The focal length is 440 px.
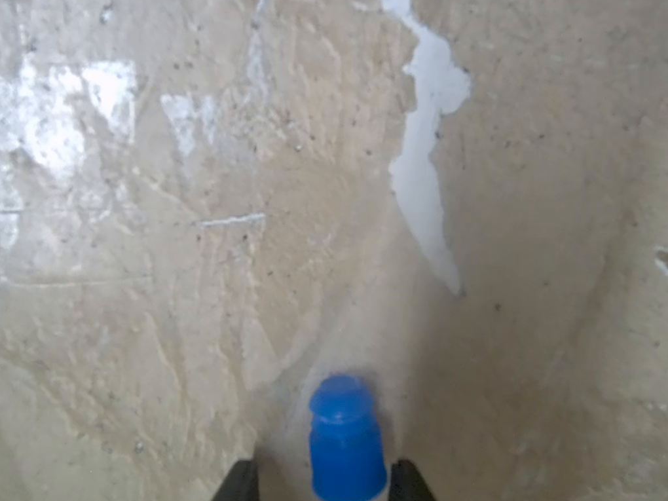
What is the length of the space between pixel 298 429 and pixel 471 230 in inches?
2.26

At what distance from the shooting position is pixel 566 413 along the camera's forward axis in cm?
11.2

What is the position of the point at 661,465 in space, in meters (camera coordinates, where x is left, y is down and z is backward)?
(-0.086, 0.052, -0.120)

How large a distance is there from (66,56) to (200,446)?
8.0cm

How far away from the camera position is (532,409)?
0.361 ft

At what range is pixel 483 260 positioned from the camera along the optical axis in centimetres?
10.0

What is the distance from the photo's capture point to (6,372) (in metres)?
0.090

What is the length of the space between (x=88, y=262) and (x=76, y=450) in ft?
0.131

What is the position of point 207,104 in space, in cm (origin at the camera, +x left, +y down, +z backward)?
(2.5, -2.7, -8.4)

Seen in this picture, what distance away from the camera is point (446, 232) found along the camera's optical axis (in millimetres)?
97

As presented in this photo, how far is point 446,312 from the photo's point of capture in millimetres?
101

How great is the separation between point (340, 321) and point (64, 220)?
0.195 ft

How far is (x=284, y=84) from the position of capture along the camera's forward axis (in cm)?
8.5

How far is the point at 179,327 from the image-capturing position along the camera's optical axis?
0.093m

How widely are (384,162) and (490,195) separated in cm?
2.5

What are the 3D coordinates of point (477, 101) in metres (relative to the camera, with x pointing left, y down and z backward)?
(-0.030, -0.029, -0.092)

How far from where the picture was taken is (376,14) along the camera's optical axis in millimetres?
85

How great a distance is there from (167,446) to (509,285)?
0.084 meters
